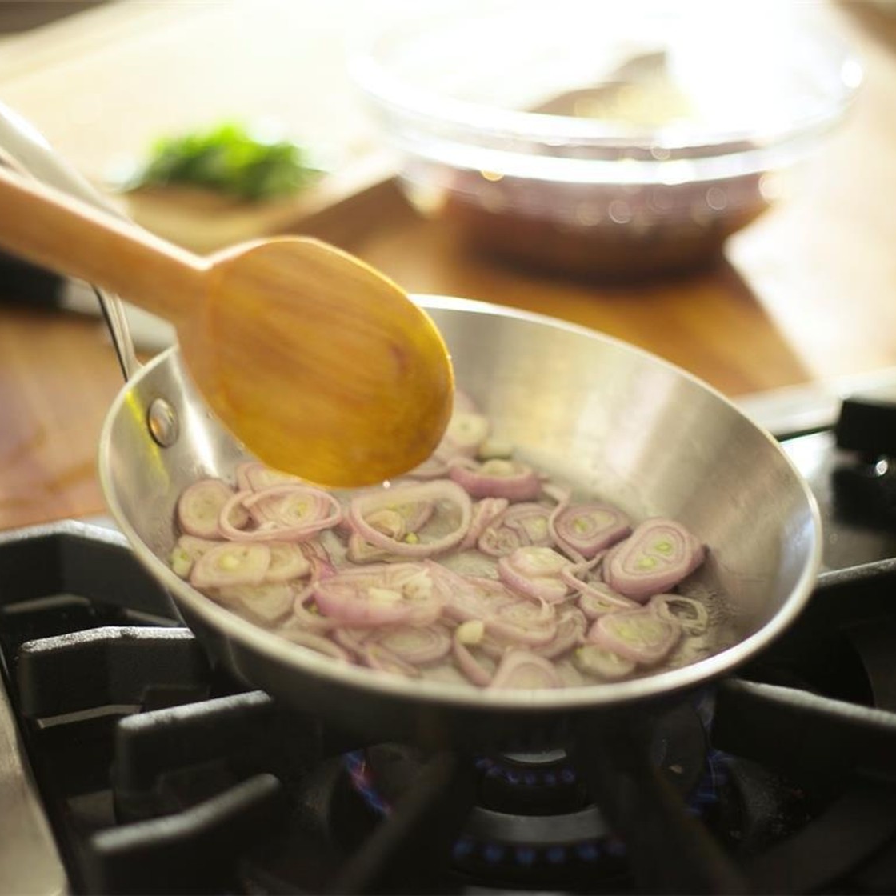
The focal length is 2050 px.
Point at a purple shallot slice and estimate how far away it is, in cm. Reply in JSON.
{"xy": [652, 559], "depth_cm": 68.3}
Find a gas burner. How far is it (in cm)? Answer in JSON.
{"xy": [544, 804], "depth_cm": 61.3}
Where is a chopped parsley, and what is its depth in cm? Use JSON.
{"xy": [230, 163], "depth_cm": 92.7}
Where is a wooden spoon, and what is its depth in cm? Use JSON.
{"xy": [230, 318], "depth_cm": 64.5}
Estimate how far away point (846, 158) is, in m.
1.07
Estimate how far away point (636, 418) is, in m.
0.73
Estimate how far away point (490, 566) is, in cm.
69.5
